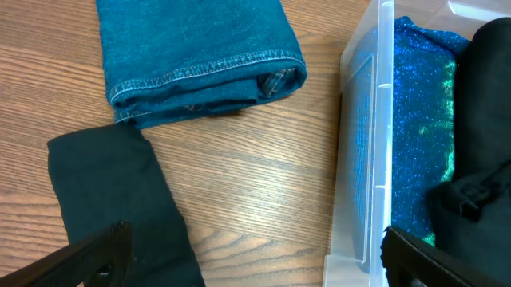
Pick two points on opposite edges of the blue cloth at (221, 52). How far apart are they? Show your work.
Real size ≈ 20.3 cm
Endpoints: (103, 65), (298, 45)
Apparent size = √((298 - 103)² + (65 - 45)²) = 196 px
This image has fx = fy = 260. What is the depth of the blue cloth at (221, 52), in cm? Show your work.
Depth = focal length × real size / apparent size = 260 × 20.3 / 196 = 26.9 cm
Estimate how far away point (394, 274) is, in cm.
8.6
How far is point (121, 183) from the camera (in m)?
0.255
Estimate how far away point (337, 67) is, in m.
0.356
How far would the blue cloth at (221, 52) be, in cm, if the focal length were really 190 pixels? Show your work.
Depth = focal length × real size / apparent size = 190 × 20.3 / 196 = 19.7 cm
